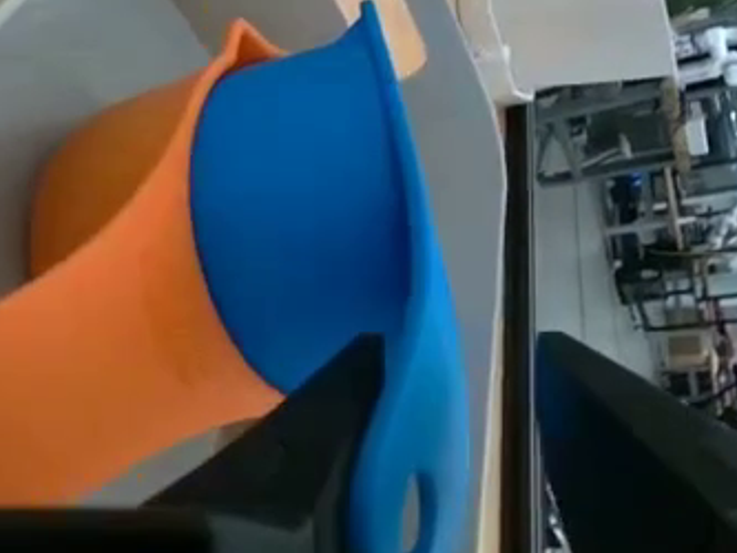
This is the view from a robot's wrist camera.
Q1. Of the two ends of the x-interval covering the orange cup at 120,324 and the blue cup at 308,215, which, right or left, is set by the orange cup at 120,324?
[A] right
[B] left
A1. B

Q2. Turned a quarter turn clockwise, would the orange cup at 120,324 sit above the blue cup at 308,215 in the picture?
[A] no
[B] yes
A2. B

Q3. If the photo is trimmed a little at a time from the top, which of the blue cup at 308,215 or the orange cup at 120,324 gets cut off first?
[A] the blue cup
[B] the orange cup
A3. A

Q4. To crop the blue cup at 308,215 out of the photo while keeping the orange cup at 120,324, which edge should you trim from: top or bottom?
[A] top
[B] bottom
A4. A

